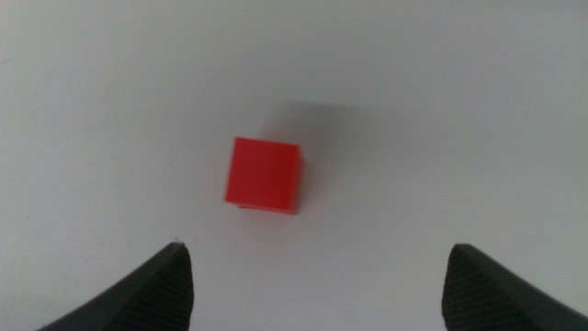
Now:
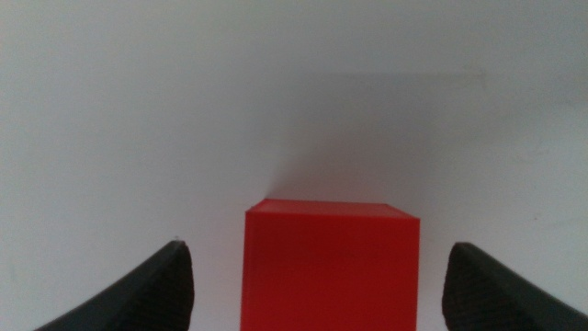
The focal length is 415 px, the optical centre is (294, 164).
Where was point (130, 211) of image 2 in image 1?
[192, 143]
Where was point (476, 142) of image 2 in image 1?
[353, 129]
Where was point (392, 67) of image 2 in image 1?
[318, 92]
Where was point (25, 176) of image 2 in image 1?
[148, 122]
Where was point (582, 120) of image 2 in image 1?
[403, 124]
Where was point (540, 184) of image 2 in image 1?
[381, 151]
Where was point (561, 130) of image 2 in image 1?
[393, 128]
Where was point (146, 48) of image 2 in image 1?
[211, 73]
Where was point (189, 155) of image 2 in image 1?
[222, 121]
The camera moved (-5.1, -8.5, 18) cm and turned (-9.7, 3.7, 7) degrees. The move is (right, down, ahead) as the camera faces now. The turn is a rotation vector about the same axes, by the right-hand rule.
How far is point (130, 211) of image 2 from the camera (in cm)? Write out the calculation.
Match in image 1: (192, 143)
Lens distortion: small
Without the rotation = (192, 143) rotated by (9.7, -3.7, -7) degrees = (154, 85)
Parallax in y = 85 − 211 = -126 px
Pixels from centre = 85 − 164 = -79 px
Depth = (focal length × move down − pixels from centre × move ahead) / parallax = (415 × (-8.5) − (-79) × 18) / (-126) = (-3527.5 − (-1422)) / (-126) = -2105.5 / (-126) = 16.7 cm
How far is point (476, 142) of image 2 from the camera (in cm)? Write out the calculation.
Match in image 1: (353, 129)
Lens distortion: small
Without the rotation = (353, 129) rotated by (9.7, -3.7, -7) degrees = (318, 52)
Parallax in x = 318 − 476 = -158 px
Pixels from centre = 318 − 294 = 24 px
Depth = (focal length × move right − pixels from centre × move ahead) / parallax = (415 × (-5.1) − 24 × 18) / (-158) = (-2116.5 − 432) / (-158) = -2548.5 / (-158) = 16.1 cm
